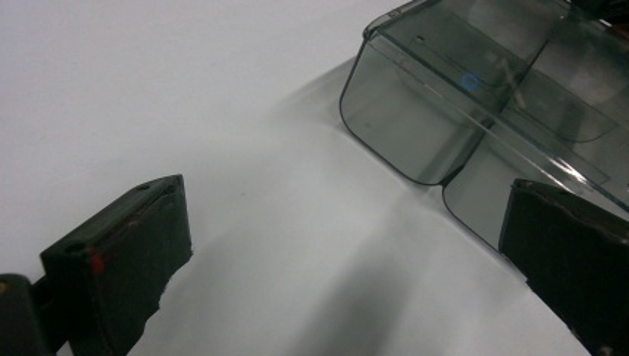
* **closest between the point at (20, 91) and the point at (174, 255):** point at (174, 255)
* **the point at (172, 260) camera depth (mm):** 78
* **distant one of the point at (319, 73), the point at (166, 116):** point at (319, 73)
